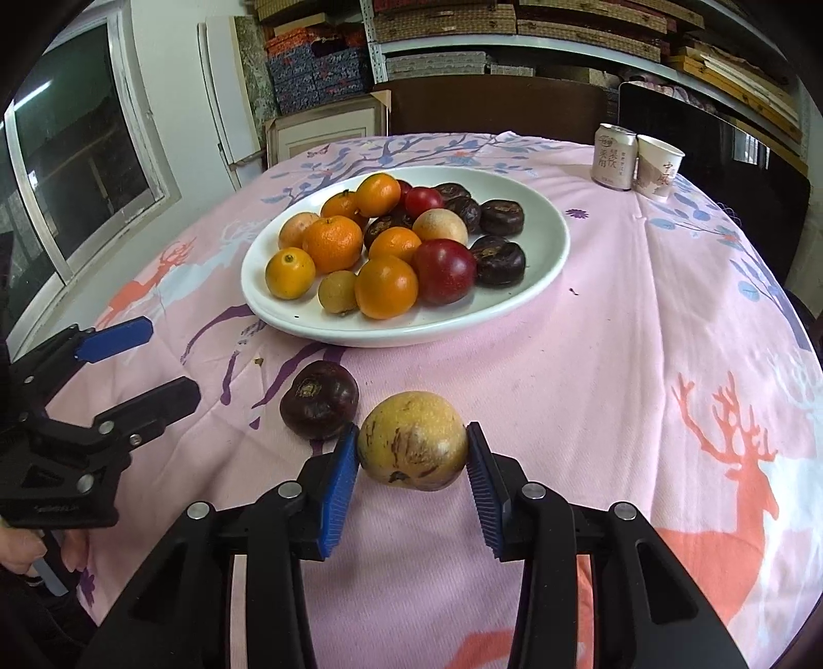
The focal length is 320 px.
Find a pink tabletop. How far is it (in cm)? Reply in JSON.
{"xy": [592, 361], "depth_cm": 16.4}
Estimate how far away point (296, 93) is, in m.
1.080
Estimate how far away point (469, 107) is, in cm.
90.2
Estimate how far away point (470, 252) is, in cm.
18.2
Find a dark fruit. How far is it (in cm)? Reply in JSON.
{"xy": [318, 398], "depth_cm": 14.8}
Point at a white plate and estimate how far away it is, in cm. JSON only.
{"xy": [544, 268], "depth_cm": 17.7}
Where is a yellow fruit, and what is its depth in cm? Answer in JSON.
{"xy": [413, 441], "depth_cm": 9.9}
